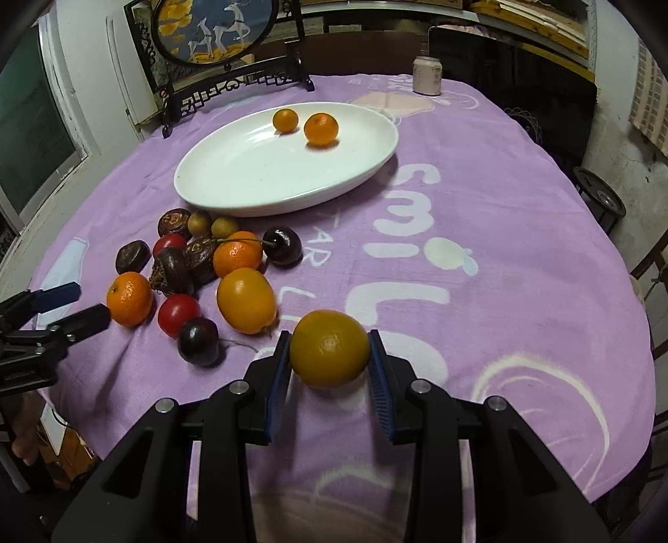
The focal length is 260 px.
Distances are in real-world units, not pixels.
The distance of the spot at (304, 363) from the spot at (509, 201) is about 242 millimetres.
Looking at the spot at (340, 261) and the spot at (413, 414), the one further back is the spot at (340, 261).
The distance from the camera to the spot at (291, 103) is 450 millimetres.
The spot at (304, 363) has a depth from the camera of 99 millimetres.
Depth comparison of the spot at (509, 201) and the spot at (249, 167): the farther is the spot at (249, 167).
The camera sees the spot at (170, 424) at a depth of 54 millimetres.
